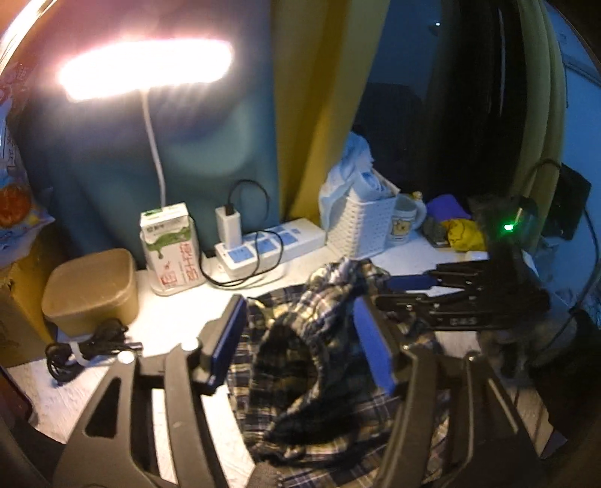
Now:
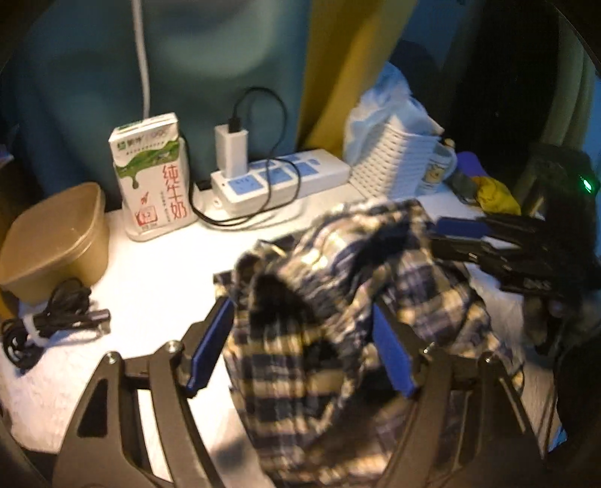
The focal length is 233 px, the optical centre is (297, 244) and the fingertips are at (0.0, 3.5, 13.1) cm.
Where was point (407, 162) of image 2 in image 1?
[368, 225]
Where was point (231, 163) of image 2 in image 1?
[229, 237]
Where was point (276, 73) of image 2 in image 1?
[256, 169]
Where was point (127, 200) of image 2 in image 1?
[154, 266]
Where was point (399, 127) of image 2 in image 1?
[356, 199]
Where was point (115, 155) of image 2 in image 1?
[145, 235]
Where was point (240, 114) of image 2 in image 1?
[233, 201]
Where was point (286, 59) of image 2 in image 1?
[262, 158]
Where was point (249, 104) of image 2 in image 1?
[239, 192]
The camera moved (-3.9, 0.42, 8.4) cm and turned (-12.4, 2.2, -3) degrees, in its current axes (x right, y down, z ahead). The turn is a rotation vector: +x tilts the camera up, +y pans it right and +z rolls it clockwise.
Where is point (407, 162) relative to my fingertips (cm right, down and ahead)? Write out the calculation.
In image 1: (368, 225)
Lens distortion: too large to triangulate
Depth by eye ~ 26.4 cm
Right of the camera ~ 14.2 cm
Down from the camera ~ -10.5 cm
From the fingertips = (right, down, depth) - fingertips = (14.2, -10.5, 26.4) - (0.0, 3.5, 13.1) = (14.2, -14.0, 13.3) cm
Is that point where the fingertips would close? no
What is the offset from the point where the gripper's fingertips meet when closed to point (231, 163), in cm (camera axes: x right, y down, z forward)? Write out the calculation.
In image 1: (229, 237)
Lens distortion: too large to triangulate
Depth by eye ~ 24.7 cm
Right of the camera ~ -7.6 cm
Down from the camera ~ -9.3 cm
From the fingertips = (right, down, depth) - fingertips = (-7.6, -9.3, 24.7) - (0.0, 3.5, 13.1) = (-7.6, -12.8, 11.6) cm
Is that point where the fingertips would close? no
